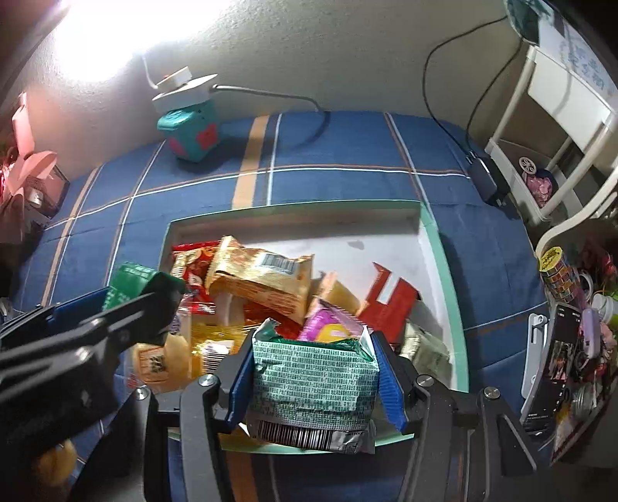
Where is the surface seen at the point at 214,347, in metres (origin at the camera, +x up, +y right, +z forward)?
(-0.059, -0.077, 0.169)

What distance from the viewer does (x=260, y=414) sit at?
0.084m

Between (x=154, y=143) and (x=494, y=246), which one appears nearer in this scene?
(x=494, y=246)

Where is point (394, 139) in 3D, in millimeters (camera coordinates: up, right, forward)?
(215, 132, 328)

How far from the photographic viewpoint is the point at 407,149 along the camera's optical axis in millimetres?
319

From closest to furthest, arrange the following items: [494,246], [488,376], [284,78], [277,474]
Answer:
[277,474] < [488,376] < [494,246] < [284,78]

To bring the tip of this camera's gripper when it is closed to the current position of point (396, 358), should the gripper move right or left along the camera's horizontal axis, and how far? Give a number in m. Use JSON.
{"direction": "right", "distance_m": 0.033}

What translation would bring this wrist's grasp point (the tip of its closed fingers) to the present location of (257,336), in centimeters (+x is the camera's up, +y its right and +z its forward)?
(0.7, -2.6, -2.5)

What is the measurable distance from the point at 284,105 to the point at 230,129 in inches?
4.22

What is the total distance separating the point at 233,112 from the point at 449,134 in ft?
1.336

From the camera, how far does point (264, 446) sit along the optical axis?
15.9 cm

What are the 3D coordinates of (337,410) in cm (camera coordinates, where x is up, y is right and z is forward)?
(-5.6, 1.0, 8.5)

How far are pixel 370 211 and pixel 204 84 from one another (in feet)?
0.916

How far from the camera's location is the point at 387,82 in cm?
30.4

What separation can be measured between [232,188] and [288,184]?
2.97 inches

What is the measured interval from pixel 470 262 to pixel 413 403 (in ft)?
0.798

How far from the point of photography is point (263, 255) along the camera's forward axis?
0.701 ft

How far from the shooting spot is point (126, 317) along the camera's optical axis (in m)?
0.077

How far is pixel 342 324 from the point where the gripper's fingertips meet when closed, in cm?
3.7

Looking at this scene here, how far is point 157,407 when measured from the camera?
6.0 cm

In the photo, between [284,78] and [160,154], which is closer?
[284,78]

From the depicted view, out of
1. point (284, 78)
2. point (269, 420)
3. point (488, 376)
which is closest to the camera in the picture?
point (269, 420)

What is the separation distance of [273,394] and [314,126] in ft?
1.273

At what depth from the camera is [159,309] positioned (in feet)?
0.322

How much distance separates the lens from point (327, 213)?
25.2 centimetres

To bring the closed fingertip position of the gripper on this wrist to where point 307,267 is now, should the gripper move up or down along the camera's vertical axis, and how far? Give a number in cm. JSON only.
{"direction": "up", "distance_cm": 4.1}

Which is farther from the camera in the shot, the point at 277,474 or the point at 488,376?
the point at 488,376
